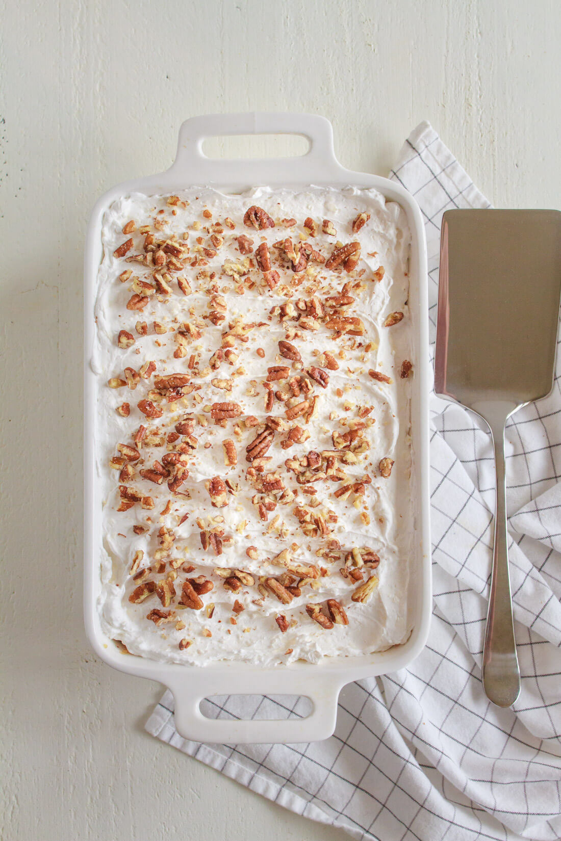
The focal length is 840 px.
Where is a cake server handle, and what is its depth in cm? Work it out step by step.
Pixel: (501, 597)
Opposite edges: (498, 418), (501, 706)
Size in pixels = sqrt((501 - 498)^2 + (706 - 418)^2) = 288 px
Actual size ≈ 20.5 cm
Distance = focal length * actual size / size in pixels = 840 * 20.5 / 288 = 59.8 cm
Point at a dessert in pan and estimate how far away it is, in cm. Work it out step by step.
Pixel: (254, 425)
Opposite edges: (254, 190), (257, 661)
Size in pixels = sqrt((257 - 254)^2 + (661 - 190)^2) = 471 px
Actual size ≈ 31.3 cm
Distance = focal length * actual size / size in pixels = 840 * 31.3 / 471 = 55.8 cm
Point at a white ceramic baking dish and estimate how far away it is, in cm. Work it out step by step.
Pixel: (421, 563)
Opposite edges: (261, 740), (265, 113)
Size in pixels = sqrt((265 - 261)^2 + (740 - 113)^2) = 627 px
Actual size ≈ 41.2 cm
Distance = focal length * actual size / size in pixels = 840 * 41.2 / 627 = 55.2 cm
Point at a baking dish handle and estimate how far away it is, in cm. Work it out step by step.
Pixel: (256, 167)
Opposite edges: (178, 151), (333, 151)
Size in pixels = 333 - 178 = 155 px
Actual size ≈ 10.3 cm
Distance = focal length * actual size / size in pixels = 840 * 10.3 / 155 = 55.8 cm
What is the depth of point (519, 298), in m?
0.599
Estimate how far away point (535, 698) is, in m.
0.610
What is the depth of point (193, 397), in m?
0.554
